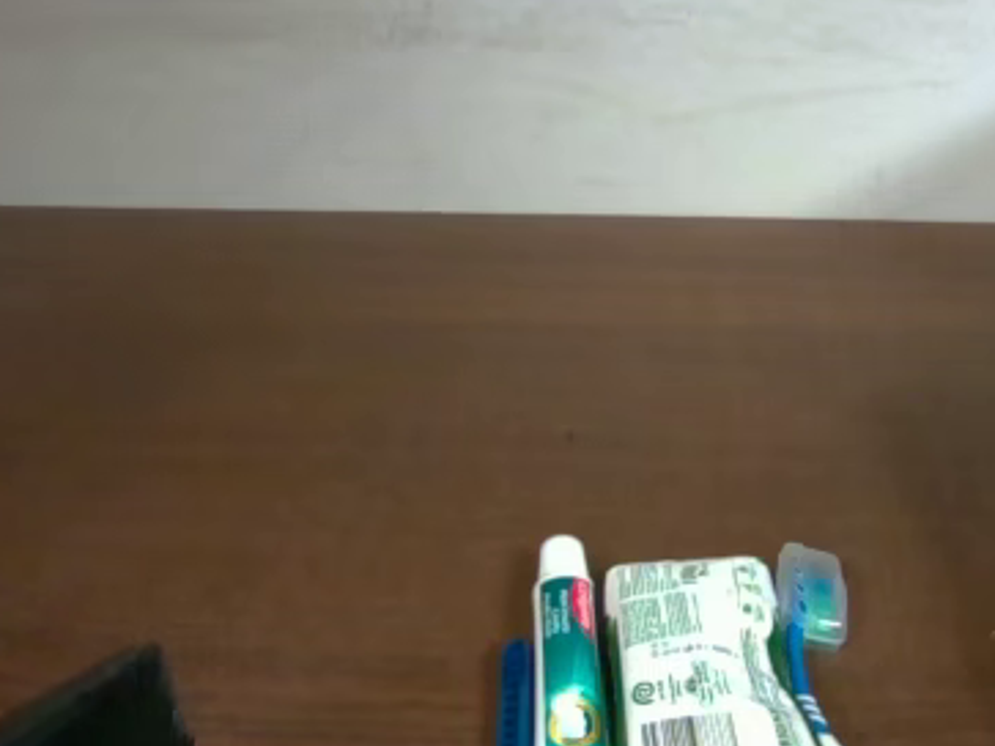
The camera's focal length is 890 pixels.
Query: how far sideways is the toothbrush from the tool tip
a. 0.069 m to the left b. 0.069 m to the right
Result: b. 0.069 m to the right
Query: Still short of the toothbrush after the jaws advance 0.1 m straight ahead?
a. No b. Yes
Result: b. Yes
